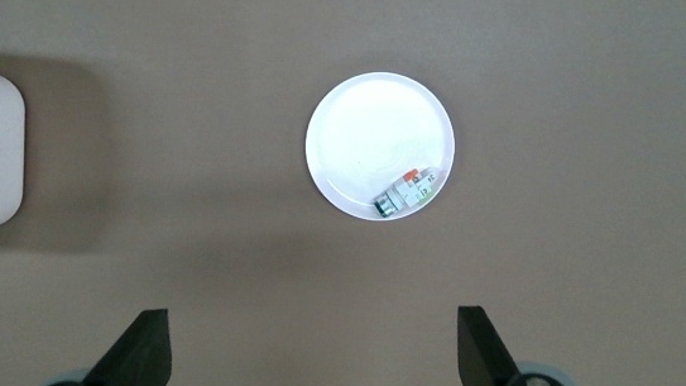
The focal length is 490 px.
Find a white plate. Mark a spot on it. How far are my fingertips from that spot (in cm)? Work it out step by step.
Where the fingertips would meet: pixel (314, 316), depth ≈ 16.4 cm
White plate: pixel (378, 127), depth ≈ 62.1 cm
Ahead = object depth - fingertip depth = 62.1 - 16.4 = 45.7 cm
Right of the fingertips ≈ 5.1 cm
Down from the fingertips ≈ -7.4 cm
Distance = sqrt(ahead^2 + right^2 + down^2) = sqrt(45.7^2 + 5.1^2 + (-7.4)^2) = 46.6 cm
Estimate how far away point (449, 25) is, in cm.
61.1
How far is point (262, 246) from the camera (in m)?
0.640
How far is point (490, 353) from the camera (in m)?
0.120
